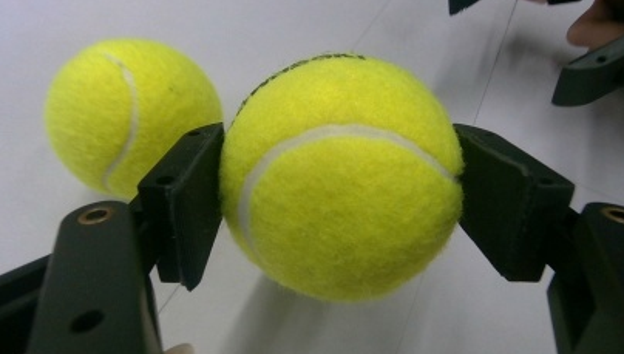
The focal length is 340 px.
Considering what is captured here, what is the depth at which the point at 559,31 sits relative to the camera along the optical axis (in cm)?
27.0

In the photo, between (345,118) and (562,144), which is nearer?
(345,118)

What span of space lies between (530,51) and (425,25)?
3.22 inches

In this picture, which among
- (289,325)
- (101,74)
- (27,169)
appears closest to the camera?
(101,74)

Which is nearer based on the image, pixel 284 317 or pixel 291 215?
pixel 291 215

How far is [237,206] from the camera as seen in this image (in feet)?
0.29

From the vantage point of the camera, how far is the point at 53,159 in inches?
6.55

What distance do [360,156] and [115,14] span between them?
0.781 ft

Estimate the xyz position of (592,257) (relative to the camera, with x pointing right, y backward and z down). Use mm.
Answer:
(51, -60, 15)

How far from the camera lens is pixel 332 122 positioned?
0.243ft

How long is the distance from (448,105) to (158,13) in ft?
0.68

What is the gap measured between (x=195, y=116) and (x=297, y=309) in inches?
3.48

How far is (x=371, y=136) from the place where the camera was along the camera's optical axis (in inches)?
2.90

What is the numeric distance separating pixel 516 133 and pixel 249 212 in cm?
19.1

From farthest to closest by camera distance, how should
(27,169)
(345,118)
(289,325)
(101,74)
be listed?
(27,169), (289,325), (101,74), (345,118)

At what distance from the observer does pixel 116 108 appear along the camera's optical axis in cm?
11.2

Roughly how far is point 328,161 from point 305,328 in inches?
3.59

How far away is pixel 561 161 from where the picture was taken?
197 mm

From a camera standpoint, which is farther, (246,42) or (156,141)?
(246,42)

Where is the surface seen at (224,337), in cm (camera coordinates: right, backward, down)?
(-3.4, -13.2, 6.3)

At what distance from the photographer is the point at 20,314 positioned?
0.06m

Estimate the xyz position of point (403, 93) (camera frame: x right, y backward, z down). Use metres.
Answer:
(0.022, -0.080, -0.020)

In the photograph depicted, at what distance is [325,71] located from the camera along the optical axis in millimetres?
81
